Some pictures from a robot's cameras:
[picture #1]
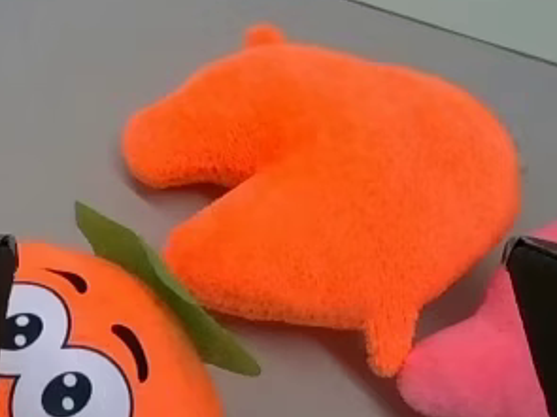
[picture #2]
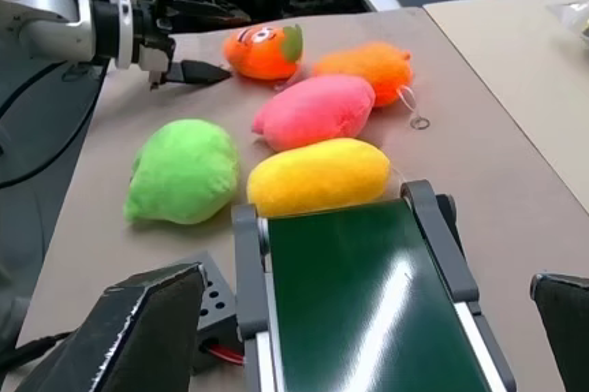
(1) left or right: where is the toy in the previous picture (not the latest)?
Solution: right
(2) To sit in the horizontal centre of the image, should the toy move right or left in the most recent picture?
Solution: right
